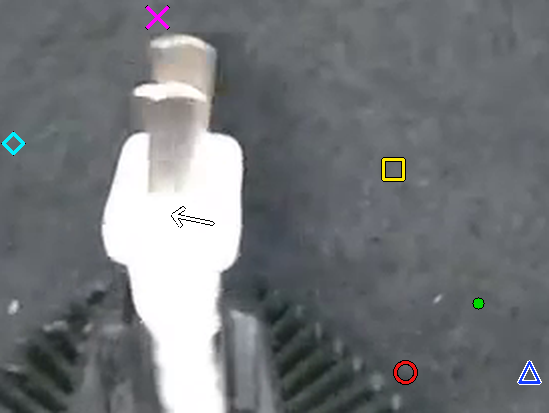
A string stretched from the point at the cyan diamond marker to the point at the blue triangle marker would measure 78 mm.
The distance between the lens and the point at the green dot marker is 126 mm.
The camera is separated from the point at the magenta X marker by 106 mm.
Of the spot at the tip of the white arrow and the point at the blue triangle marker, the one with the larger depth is the point at the blue triangle marker.
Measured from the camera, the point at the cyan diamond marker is 112 mm away.
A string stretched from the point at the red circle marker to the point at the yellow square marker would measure 32 mm.
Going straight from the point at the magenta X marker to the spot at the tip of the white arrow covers 24 mm.
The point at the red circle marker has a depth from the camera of 131 mm.
